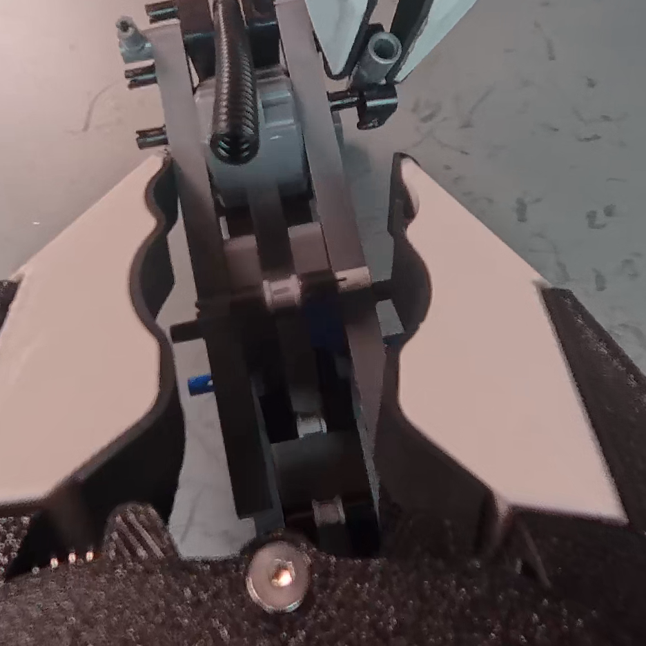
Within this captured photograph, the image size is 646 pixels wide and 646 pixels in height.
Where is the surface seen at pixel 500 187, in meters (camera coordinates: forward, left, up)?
(0.179, -0.057, 0.047)

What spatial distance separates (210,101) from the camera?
125 mm

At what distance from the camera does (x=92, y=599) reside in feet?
0.179

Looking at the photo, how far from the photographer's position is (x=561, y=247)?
0.179 m

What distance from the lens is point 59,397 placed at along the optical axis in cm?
7.4

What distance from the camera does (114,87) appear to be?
0.175 m

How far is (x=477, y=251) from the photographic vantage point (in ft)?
0.336

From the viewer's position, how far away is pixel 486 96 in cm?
18.0

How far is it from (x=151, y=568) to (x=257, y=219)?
8.7 cm

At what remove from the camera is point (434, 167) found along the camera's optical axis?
179 mm

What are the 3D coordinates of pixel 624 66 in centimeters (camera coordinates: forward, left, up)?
(18.2, -10.2, 9.0)

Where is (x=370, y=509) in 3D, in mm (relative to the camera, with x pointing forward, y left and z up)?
(139, -10, -39)

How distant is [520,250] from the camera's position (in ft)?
0.587
